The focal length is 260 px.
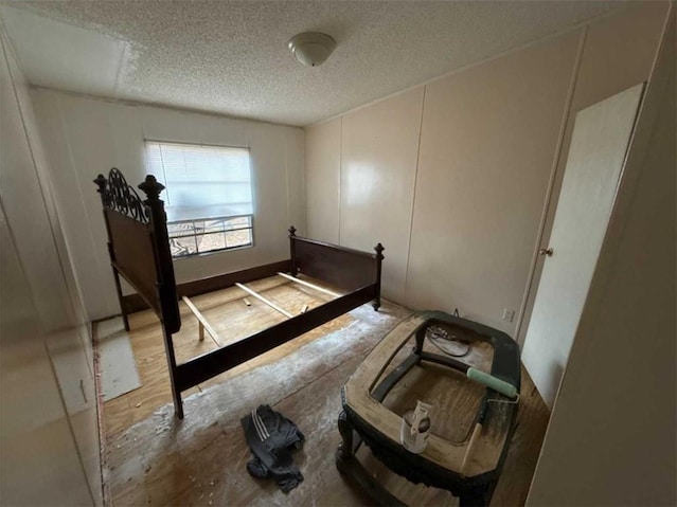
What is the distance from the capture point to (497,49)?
6.31ft

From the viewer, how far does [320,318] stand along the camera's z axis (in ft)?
7.52

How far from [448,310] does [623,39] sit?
226 centimetres

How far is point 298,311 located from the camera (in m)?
2.99

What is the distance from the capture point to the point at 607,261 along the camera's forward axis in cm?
50

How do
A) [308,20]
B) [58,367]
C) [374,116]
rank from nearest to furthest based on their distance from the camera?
[58,367] → [308,20] → [374,116]

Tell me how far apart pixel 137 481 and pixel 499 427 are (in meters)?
1.76

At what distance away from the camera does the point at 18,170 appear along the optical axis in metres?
1.13

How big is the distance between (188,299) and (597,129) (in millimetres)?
3605

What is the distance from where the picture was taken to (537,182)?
1983mm

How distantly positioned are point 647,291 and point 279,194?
4.00 metres

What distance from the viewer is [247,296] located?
10.9 feet

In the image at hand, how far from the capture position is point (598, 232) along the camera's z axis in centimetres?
139

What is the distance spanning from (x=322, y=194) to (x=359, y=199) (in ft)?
2.67

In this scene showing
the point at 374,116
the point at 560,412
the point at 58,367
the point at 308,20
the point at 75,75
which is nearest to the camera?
the point at 560,412

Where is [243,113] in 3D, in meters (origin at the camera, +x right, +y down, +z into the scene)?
(-1.21, -1.77, 3.27)

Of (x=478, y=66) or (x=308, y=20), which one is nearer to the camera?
(x=308, y=20)

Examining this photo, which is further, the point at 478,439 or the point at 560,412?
the point at 478,439

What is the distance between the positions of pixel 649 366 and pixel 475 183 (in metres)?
2.12

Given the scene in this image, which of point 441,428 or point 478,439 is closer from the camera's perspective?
point 478,439

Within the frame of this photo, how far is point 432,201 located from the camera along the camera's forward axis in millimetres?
2645

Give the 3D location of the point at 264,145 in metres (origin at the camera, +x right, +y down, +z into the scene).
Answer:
(-1.08, -1.57, 3.75)

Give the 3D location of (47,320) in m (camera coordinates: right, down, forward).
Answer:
(-1.14, 0.26, 1.01)
